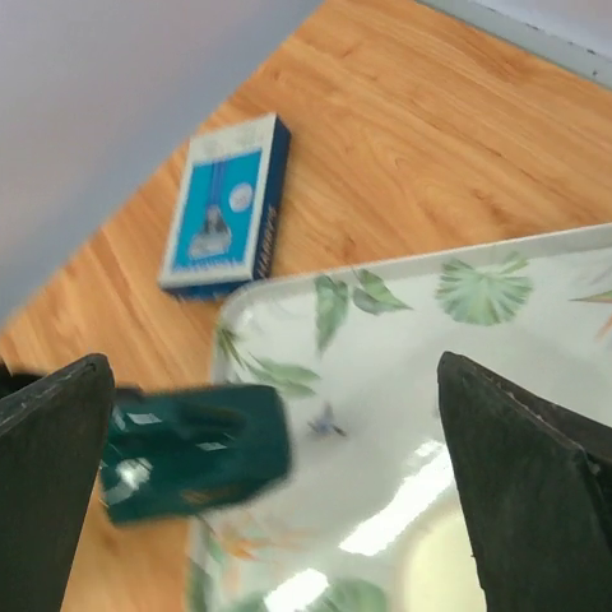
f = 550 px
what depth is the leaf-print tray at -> 16 in
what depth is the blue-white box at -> 21 in
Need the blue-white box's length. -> 8 in
